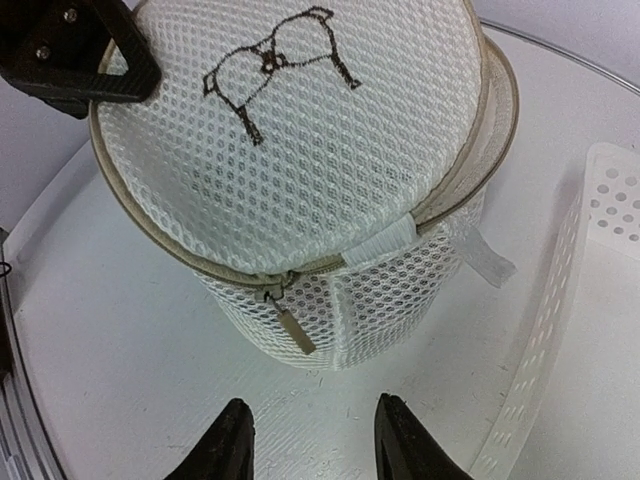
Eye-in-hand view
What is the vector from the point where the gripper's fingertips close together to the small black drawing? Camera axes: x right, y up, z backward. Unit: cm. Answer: (-1.5, 11.6, -1.6)
